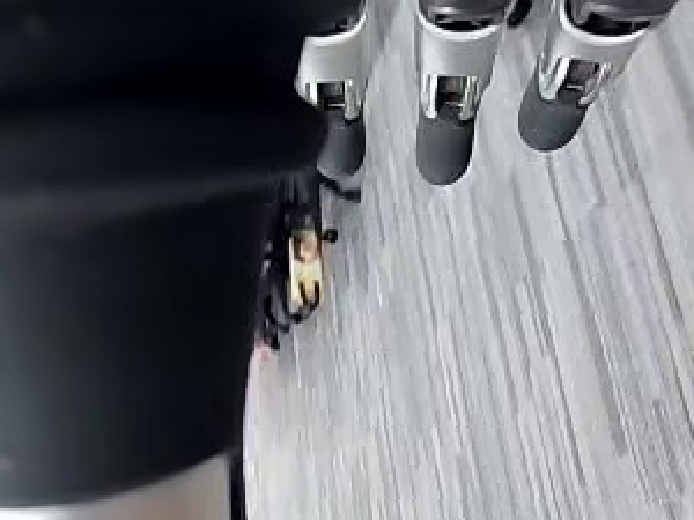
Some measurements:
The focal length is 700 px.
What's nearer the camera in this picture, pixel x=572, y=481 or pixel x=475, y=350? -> pixel x=572, y=481
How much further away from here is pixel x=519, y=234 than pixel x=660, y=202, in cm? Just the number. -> 37
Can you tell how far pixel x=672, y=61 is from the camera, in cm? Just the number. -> 108
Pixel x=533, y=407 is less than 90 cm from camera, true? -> no
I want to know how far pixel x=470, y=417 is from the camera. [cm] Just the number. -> 160
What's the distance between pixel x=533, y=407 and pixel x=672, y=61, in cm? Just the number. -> 65
